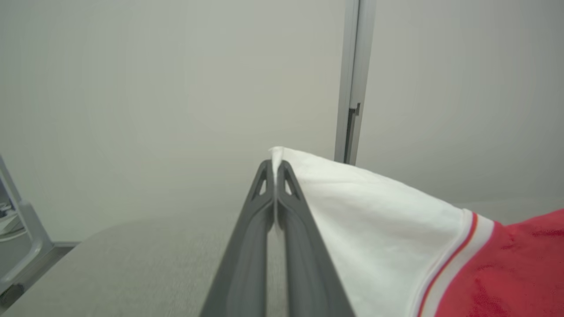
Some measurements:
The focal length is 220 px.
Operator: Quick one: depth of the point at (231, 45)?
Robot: 19.8 in
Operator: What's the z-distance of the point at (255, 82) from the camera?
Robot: 21.2 in
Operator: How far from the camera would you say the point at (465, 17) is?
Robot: 19.4 in
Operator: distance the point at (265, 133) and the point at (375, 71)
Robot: 12.7 in
